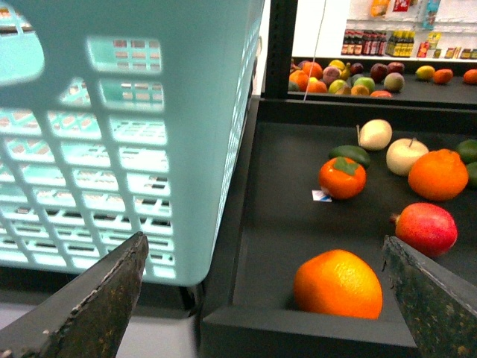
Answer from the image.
As shown by the wrist cam, the gripper reaches the orange at pixel (x=337, y=283) in aim by moving down.
In the gripper's own frame, the pale teal basket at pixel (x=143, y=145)'s up/down displacement from the approach line is 1 cm up.
The gripper's remaining advance to be level with the orange at pixel (x=337, y=283) is 13 cm.
The sideways correction needed to align the end effector with the orange at pixel (x=337, y=283) is 9 cm to the right.
